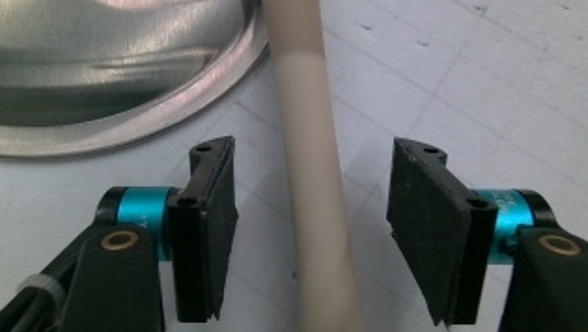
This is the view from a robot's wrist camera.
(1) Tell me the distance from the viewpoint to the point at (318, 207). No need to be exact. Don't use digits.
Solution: Nine centimetres.
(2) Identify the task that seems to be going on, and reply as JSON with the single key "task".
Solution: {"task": "lining up the gripper to grasp a beige rod"}
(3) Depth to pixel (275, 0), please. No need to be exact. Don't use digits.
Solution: Eleven centimetres.
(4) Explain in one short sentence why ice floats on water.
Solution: Ice floats because it is less dense than liquid water.
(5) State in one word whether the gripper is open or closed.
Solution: Open
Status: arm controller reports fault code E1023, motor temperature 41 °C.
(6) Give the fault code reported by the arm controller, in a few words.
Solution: Fault code E1023
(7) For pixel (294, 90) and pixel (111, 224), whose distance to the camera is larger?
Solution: Pixel (294, 90).
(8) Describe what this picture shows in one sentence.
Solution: A black two-jaw gripper with teal parts is positioned around a beige rod on a pale surface marked with lines, with a shiny round metal object at the upper left.
